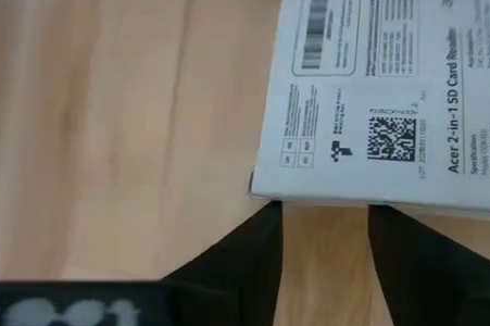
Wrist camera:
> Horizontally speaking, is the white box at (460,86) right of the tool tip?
yes
